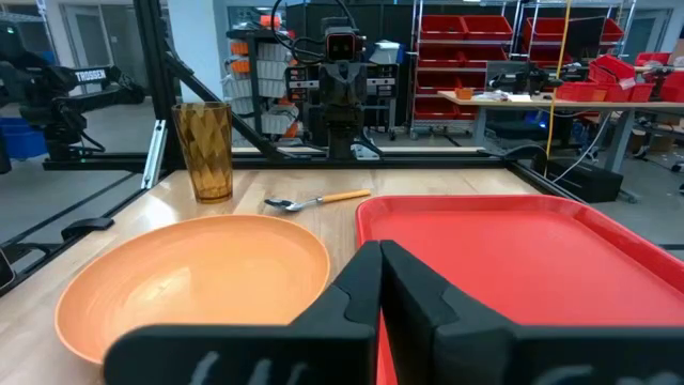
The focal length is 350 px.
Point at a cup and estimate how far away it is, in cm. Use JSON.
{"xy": [200, 118], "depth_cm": 51.8}
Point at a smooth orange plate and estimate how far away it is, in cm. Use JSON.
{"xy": [229, 268], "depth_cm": 39.6}
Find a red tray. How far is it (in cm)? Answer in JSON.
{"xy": [552, 263], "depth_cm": 40.5}
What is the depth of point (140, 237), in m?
0.396
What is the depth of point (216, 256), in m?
0.416
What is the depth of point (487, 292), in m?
0.358
